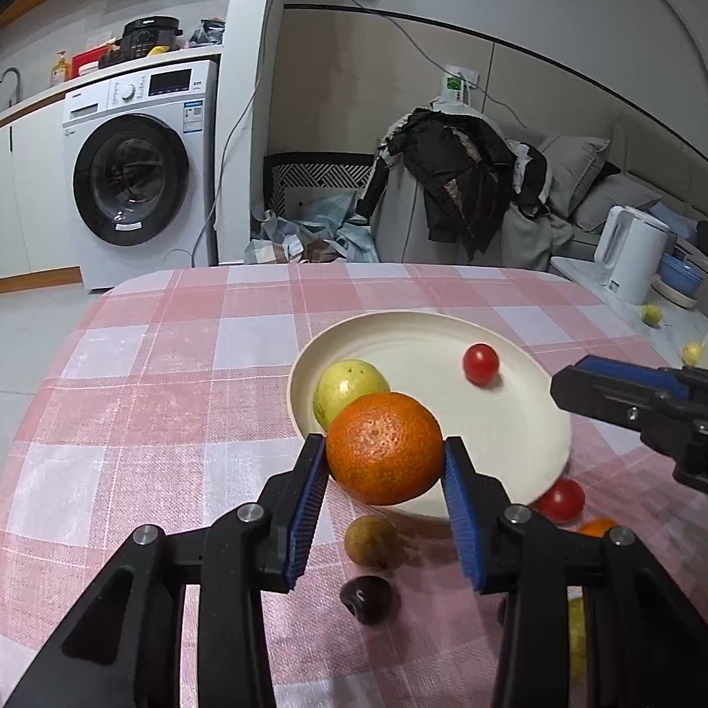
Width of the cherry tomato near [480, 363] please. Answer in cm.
3.5cm
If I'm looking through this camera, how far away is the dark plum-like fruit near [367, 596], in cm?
15.6cm
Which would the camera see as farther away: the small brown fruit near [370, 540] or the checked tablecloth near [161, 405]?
the checked tablecloth
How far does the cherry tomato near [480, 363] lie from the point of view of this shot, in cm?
32.1cm
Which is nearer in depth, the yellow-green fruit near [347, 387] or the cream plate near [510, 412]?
the yellow-green fruit
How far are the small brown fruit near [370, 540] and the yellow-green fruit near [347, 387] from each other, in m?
0.102m
